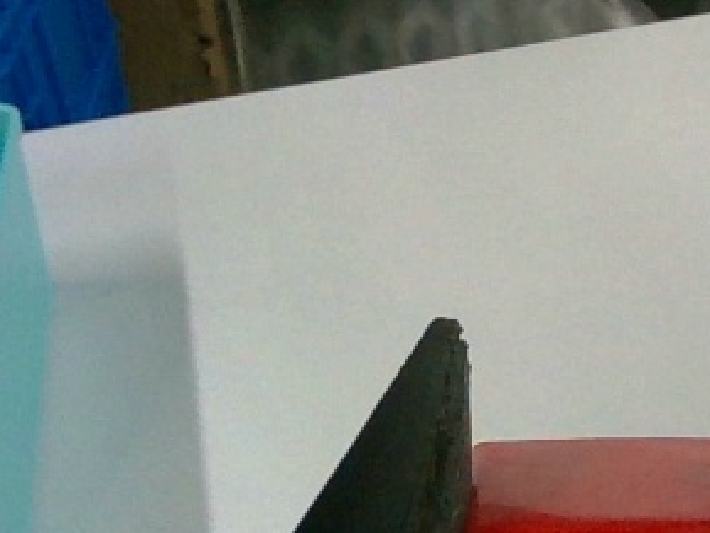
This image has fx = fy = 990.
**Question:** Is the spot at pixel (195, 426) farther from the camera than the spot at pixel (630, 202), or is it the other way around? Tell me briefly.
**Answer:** Farther: the spot at pixel (630, 202)

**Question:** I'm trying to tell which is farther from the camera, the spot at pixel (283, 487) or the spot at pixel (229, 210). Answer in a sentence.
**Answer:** It's the spot at pixel (229, 210).

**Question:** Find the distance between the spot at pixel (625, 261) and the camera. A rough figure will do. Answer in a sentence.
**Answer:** I'd say 53 cm.

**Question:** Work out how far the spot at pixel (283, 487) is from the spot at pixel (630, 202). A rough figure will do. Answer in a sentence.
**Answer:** The distance is about 27 cm.

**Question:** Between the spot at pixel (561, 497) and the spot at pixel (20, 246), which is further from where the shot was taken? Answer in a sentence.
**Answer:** The spot at pixel (20, 246) is the farther one.

